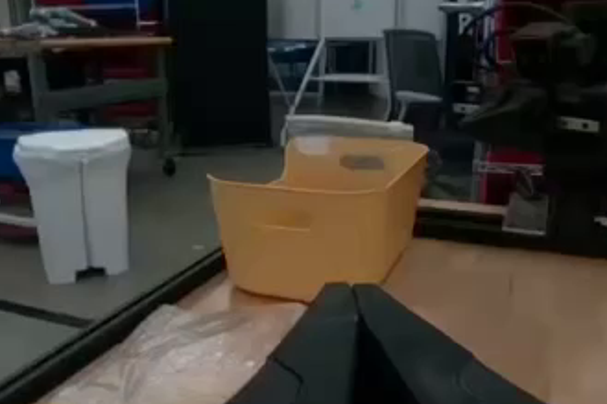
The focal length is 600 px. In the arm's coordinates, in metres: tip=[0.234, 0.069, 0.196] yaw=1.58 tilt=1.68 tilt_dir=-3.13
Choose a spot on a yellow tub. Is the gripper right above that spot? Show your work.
Yellow tub: at (318, 218)
Going straight down, the gripper lands: below the picture
Error right in the picture ~ 0.006 m
Error up in the picture ~ 0.419 m
Picture right, in the arm's axes = (cos(yaw), sin(yaw)) = (cos(1.58), sin(1.58)) = (-0.009, 1.000)
Picture up, in the arm's axes = (-sin(yaw), cos(yaw)) = (-1.000, -0.009)
Move = error right * picture right + error up * picture up = 0.006 * (-0.009, 1.000) + 0.419 * (-1.000, -0.009) = (-0.419, 0.002) m
Target = tip + move = (0.234, 0.069) + (-0.419, 0.002) = (-0.185, 0.071) m
Distance to move = sqrt((-0.419)**2 + 0.002**2) = 0.419 m
Lined up (within 0.02 m)? 0.419 >= 0.02, so no
